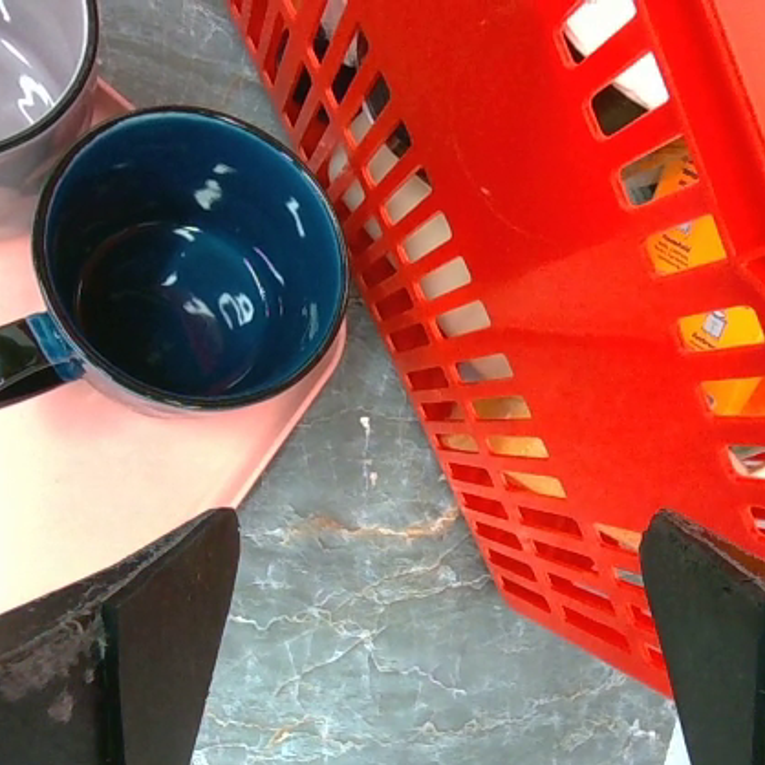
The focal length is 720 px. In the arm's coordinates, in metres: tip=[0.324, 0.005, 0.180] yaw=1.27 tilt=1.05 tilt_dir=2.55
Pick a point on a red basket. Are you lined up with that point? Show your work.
Red basket: pixel (634, 275)
Where the gripper would land, going straight down: (256, 521)
Error right in the image ≈ 0.042 m
Error up in the image ≈ 0.055 m
Image right, in the arm's axes = (cos(yaw), sin(yaw)) = (cos(1.27), sin(1.27)) = (0.296, 0.955)
Image up, in the arm's axes = (-sin(yaw), cos(yaw)) = (-0.955, 0.296)
Move = error right × image right + error up × image up = 0.042 × (0.296, 0.955) + 0.055 × (-0.955, 0.296) = (-0.040, 0.056) m
New position = tip + move = (0.324, 0.005) + (-0.040, 0.056) = (0.284, 0.061) m
Distance to move = √((-0.040)² + 0.056²) = 0.069 m
Lined up (within 0.02 m)? 0.069 ≥ 0.02, so no
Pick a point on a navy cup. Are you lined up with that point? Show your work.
Navy cup: pixel (185, 257)
Where the gripper would land, going straight down: (256, 521)
Error right in the image ≈ -0.033 m
Error up in the image ≈ 0.104 m
Image right, in the arm's axes = (cos(yaw), sin(yaw)) = (cos(1.27), sin(1.27)) = (0.296, 0.955)
Image up, in the arm's axes = (-sin(yaw), cos(yaw)) = (-0.955, 0.296)
Move = error right × image right + error up × image up = -0.033 × (0.296, 0.955) + 0.104 × (-0.955, 0.296) = (-0.109, -0.001) m
New position = tip + move = (0.324, 0.005) + (-0.109, -0.001) = (0.215, 0.004) m
Distance to move = √((-0.109)² + (-0.001)²) = 0.109 m
Lined up (within 0.02 m)? 0.109 ≥ 0.02, so no
